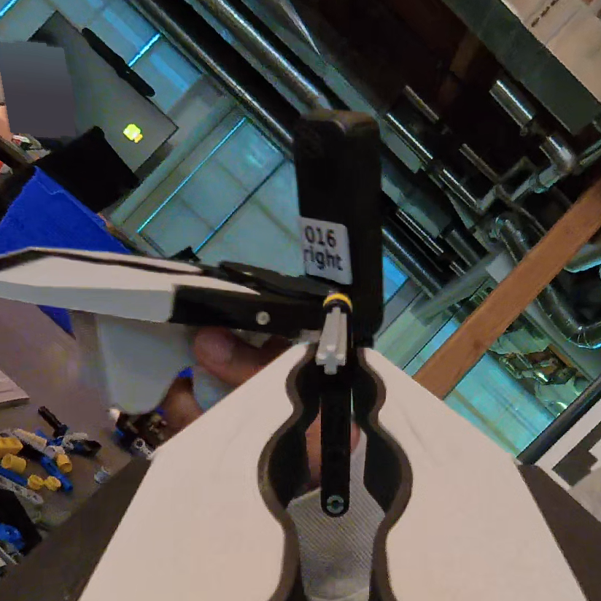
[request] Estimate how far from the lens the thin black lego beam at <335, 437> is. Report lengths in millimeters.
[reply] 133 mm
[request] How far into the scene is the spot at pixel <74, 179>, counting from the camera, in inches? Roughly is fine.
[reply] 103 in
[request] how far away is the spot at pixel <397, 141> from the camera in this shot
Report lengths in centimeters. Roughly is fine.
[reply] 520 cm
